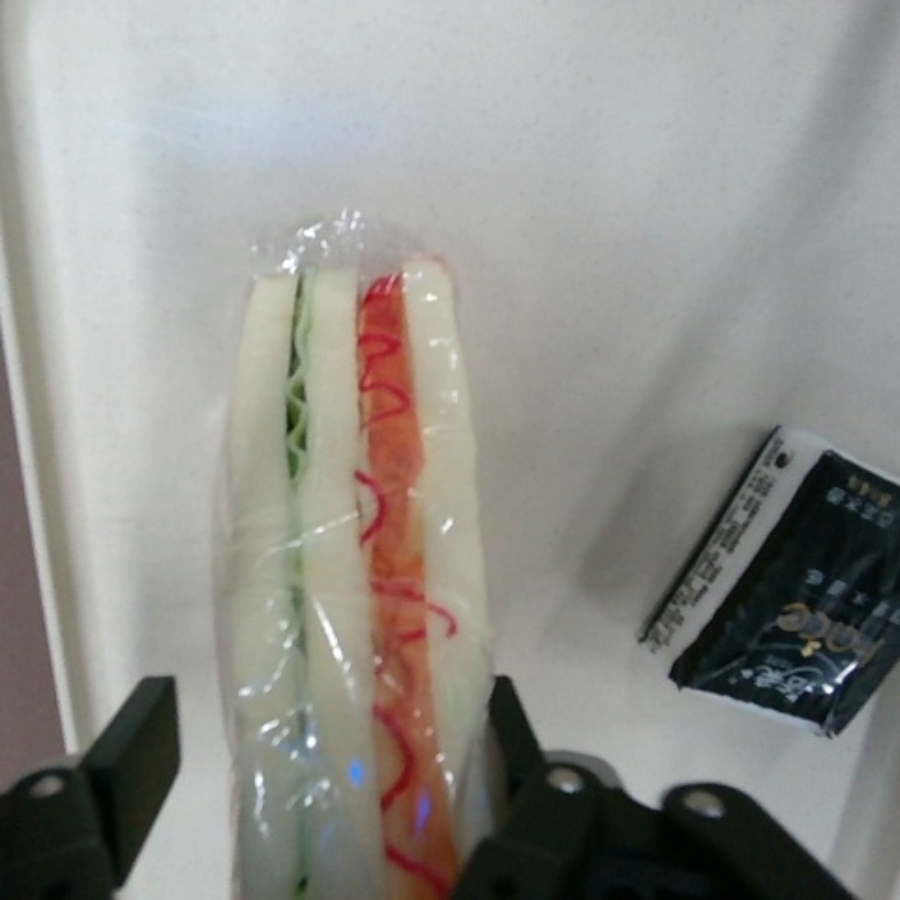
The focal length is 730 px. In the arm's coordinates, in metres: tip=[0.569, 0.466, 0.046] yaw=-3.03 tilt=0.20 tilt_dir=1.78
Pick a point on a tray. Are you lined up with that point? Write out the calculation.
Tray: pixel (696, 207)
Spot straight below the gripper: (332, 699)
Offset right in the image ≈ 0.090 m
Offset up in the image ≈ 0.099 m
Image right, in the arm's axes = (cos(yaw), sin(yaw)) = (cos(-3.03), sin(-3.03)) = (-0.994, -0.111)
Image up, in the arm's axes = (-sin(yaw), cos(yaw)) = (0.111, -0.994)
Move = offset right · image right + offset up · image up = 0.090 · (-0.994, -0.111) + 0.099 · (0.111, -0.994) = (-0.078, -0.108) m
Goal = tip + move = (0.569, 0.466) + (-0.078, -0.108) = (0.491, 0.358) m
Length of the move = √((-0.078)² + (-0.108)²) = 0.133 m
Lined up (within 0.02 m)? 0.133 ≥ 0.02, so no
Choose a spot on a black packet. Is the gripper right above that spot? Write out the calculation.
Black packet: pixel (805, 563)
Spot straight below the gripper: (332, 699)
Offset right in the image ≈ 0.114 m
Offset up in the image ≈ 0.015 m
Image right, in the arm's axes = (cos(yaw), sin(yaw)) = (cos(-3.03), sin(-3.03)) = (-0.994, -0.111)
Image up, in the arm's axes = (-sin(yaw), cos(yaw)) = (0.111, -0.994)
Move = offset right · image right + offset up · image up = 0.114 · (-0.994, -0.111) + 0.015 · (0.111, -0.994) = (-0.112, -0.028) m
Goal = tip + move = (0.569, 0.466) + (-0.112, -0.028) = (0.457, 0.438) m
Length of the move = √((-0.112)² + (-0.028)²) = 0.115 m
Lined up (within 0.02 m)? 0.115 ≥ 0.02, so no
